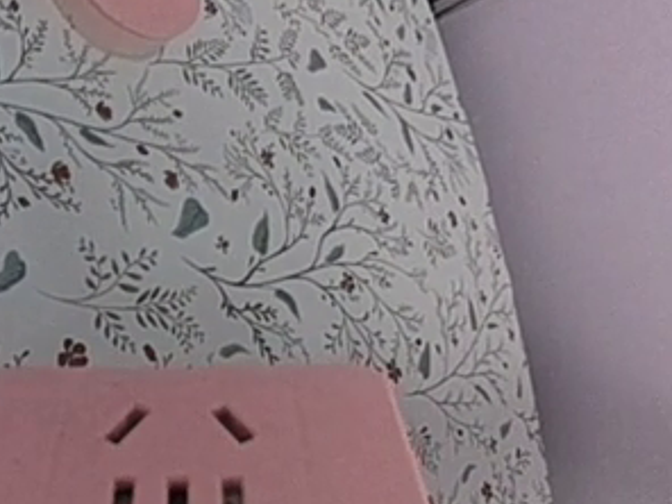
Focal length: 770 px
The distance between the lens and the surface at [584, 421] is 80.0 cm.
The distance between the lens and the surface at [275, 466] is 9.2 cm.
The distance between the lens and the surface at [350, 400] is 10.5 cm.
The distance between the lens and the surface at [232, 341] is 43.6 cm.
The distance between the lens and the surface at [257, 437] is 9.6 cm.
